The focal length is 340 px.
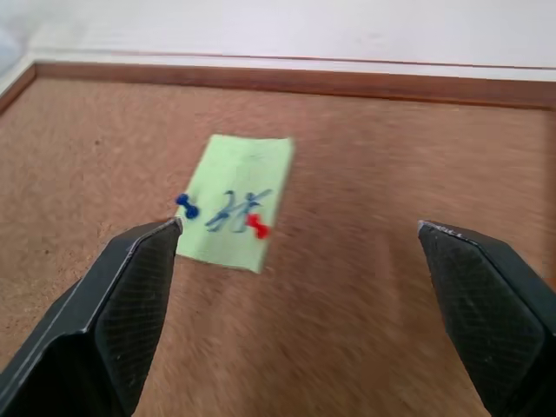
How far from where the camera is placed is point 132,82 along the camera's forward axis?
25.4 centimetres

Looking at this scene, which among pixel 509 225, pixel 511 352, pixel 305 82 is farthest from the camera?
pixel 305 82

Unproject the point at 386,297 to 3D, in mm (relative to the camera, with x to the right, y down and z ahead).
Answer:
(41, 33, 124)

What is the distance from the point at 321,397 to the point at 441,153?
0.112m

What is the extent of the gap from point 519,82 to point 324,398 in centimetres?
16.2

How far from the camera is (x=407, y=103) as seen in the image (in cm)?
17.0

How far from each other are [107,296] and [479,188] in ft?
0.454

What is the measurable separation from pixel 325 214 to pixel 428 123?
0.220 ft

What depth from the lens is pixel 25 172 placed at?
0.765ft

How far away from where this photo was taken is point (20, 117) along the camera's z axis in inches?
11.04

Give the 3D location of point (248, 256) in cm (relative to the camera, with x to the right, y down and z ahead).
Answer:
(-1.2, 2.1, 15.0)

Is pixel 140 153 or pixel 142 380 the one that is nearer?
pixel 142 380

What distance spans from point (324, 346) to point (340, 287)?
0.023 metres

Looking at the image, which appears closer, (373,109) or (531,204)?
(531,204)

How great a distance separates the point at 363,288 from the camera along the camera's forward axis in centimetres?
12.8

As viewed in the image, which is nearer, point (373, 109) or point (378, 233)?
point (378, 233)

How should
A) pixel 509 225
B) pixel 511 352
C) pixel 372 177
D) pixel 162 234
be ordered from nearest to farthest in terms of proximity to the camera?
pixel 511 352, pixel 162 234, pixel 509 225, pixel 372 177

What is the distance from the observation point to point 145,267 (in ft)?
0.247

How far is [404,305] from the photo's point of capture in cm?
12.1

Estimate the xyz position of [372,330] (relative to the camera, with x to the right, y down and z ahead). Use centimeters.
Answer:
(3.5, 4.3, 12.0)

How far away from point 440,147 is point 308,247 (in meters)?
0.075

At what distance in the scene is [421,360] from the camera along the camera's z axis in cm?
11.0

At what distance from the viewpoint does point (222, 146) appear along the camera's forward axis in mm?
192
